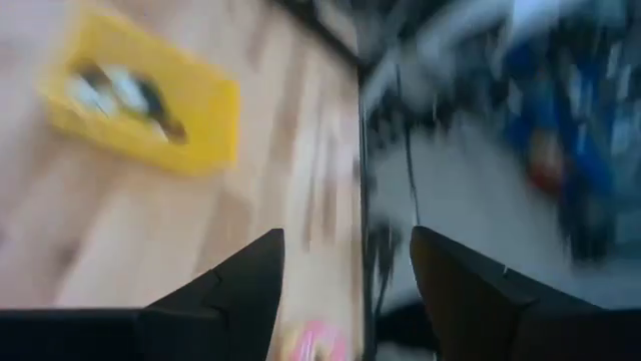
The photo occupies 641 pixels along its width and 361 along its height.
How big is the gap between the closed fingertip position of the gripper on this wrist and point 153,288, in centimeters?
23.8

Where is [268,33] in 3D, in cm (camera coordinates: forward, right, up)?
(58.1, -9.7, 27.0)

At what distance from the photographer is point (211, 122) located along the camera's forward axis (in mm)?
385

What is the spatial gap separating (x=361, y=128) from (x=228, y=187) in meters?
0.359

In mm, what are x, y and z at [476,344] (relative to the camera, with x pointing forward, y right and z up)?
(71, 34, -35)

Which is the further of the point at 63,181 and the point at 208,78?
the point at 208,78

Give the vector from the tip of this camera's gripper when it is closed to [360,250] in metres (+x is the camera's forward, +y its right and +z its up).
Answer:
(0.379, 0.046, -0.081)

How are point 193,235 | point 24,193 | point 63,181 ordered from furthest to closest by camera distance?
point 193,235
point 63,181
point 24,193

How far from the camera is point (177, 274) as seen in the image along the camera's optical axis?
11.60 inches

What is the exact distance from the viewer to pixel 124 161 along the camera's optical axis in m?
0.305

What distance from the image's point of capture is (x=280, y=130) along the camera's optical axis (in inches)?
19.10

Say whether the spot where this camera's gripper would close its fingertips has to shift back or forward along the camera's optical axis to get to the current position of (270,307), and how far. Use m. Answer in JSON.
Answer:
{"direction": "back", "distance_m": 0.024}

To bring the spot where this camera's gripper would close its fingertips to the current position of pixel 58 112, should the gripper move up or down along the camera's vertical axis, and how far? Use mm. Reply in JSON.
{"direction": "up", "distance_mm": 75}

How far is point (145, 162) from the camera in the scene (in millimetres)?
317

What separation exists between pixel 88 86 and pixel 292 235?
0.262 meters

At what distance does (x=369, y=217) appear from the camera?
1.763 ft

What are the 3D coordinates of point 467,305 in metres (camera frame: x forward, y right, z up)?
(0.073, 0.033, -0.028)

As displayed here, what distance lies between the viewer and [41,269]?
9.13 inches

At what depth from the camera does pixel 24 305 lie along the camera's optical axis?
0.218 metres

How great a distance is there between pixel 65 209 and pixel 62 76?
0.352ft

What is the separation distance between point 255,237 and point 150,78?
20.6 centimetres

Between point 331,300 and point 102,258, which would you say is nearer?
point 102,258

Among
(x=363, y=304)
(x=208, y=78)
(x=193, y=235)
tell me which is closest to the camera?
(x=193, y=235)

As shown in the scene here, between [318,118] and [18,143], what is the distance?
401mm

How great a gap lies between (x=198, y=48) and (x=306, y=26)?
0.311 meters

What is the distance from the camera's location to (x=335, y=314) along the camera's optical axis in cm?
40.1

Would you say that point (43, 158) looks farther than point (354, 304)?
No
